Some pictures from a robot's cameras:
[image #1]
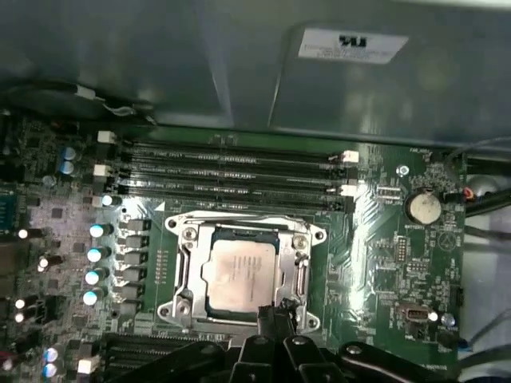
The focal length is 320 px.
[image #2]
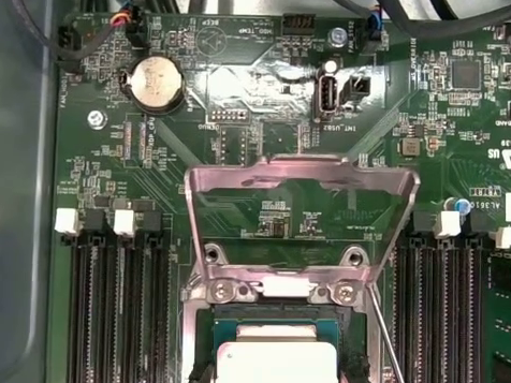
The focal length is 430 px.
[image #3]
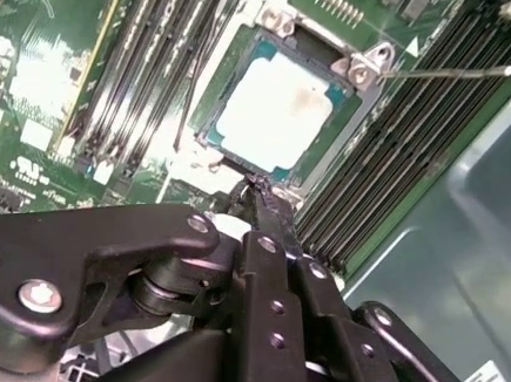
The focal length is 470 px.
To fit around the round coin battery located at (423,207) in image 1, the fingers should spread 2cm.
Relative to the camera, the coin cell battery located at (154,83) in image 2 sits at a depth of 16cm.
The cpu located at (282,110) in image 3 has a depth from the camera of 21cm.
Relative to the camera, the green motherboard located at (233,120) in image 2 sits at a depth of 17cm.
